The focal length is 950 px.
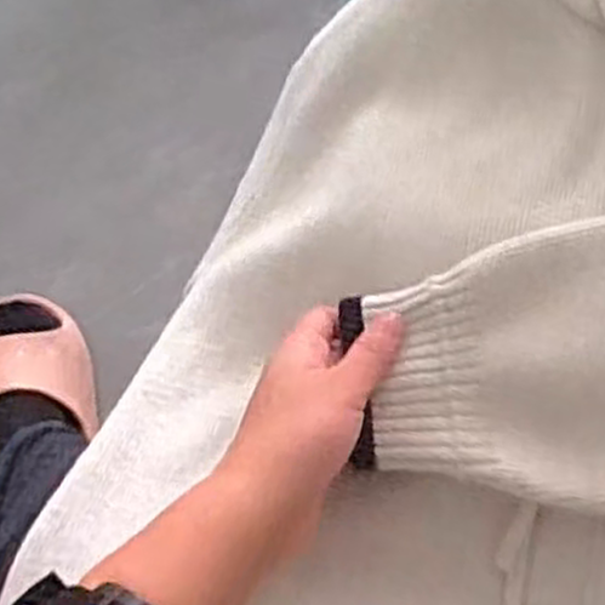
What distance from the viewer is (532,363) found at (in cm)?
46.5

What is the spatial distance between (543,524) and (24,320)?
2.055 feet

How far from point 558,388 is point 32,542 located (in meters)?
0.268

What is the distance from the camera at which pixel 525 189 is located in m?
0.504

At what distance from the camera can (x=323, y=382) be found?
17.91 inches

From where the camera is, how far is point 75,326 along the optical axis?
0.976m

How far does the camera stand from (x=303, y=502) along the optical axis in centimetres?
43.9

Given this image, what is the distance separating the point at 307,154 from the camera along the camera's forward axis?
1.903ft

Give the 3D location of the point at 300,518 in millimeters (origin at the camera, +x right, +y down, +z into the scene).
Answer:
(0, 93, 439)

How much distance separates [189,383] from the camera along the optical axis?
562 millimetres

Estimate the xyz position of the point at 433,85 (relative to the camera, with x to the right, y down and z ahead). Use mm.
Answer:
(75, -125, 534)

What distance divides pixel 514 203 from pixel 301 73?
0.610 feet

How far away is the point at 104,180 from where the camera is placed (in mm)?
1051

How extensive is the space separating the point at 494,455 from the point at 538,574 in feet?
0.213

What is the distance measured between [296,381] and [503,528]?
130mm

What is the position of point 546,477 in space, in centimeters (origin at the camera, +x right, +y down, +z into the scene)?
(11.6, 8.1, 45.8)

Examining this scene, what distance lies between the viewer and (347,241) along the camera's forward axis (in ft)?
1.739
